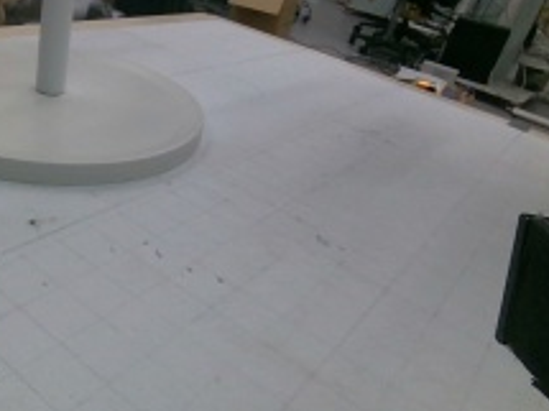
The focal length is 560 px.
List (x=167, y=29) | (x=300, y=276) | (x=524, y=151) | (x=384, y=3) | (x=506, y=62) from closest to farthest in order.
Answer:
(x=300, y=276) < (x=524, y=151) < (x=167, y=29) < (x=506, y=62) < (x=384, y=3)

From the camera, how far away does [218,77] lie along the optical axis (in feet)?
1.674

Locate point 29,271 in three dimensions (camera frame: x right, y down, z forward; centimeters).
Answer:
(-9.9, 2.7, 21.2)

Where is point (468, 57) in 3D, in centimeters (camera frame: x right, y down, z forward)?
(103.9, -81.2, 324.1)

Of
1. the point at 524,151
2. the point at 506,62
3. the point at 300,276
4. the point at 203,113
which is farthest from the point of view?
the point at 506,62

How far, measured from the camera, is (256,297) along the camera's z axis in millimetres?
242

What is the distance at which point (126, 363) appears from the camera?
18.8 cm

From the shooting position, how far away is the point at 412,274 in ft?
0.970

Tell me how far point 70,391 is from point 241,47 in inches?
20.88

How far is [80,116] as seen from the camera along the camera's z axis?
327 millimetres

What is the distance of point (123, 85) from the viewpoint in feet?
1.291

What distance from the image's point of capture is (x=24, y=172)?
0.869ft

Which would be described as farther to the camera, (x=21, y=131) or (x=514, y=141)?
(x=514, y=141)

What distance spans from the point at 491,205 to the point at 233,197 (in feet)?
0.633

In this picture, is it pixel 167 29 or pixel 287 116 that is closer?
pixel 287 116

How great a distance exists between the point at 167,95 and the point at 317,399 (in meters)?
0.260

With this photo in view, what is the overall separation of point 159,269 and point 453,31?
333.3 cm

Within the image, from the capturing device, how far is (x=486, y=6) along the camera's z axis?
3503mm

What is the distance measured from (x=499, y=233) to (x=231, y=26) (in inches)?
18.83

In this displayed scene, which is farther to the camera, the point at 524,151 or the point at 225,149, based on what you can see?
the point at 524,151

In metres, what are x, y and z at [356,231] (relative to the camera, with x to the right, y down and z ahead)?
(0.044, 0.014, 0.321)

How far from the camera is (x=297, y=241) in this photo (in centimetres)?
29.4

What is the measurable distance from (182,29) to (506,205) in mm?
414
